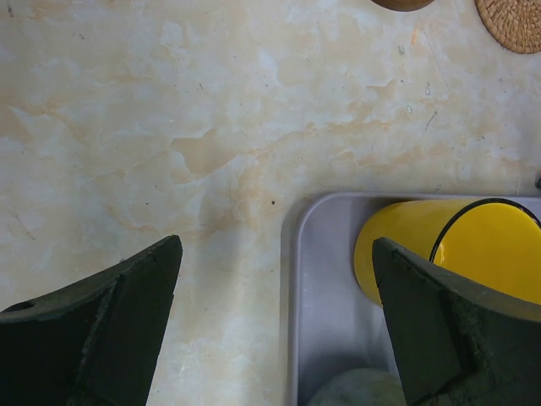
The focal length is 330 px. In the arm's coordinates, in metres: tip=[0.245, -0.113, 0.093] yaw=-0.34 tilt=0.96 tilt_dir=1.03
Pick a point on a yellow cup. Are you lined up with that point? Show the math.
Yellow cup: at (485, 240)
Where the gripper would land if it went straight down: (245, 238)
Offset right in the picture ≈ 0.150 m
Offset up in the picture ≈ -0.001 m
Picture right, in the arm's axes = (cos(yaw), sin(yaw)) = (cos(-0.34), sin(-0.34)) = (0.943, -0.333)
Picture up, in the arm's axes = (-sin(yaw), cos(yaw)) = (0.333, 0.943)
Move = offset right × picture right + offset up × picture up = 0.150 × (0.943, -0.333) + (-0.001) × (0.333, 0.943) = (0.141, -0.051) m
Target = tip + move = (0.245, -0.113) + (0.141, -0.051) = (0.386, -0.164) m
Distance to move = √(0.141² + (-0.051)²) = 0.150 m
Lined up (within 0.02 m)? 0.150 ≥ 0.02, so no
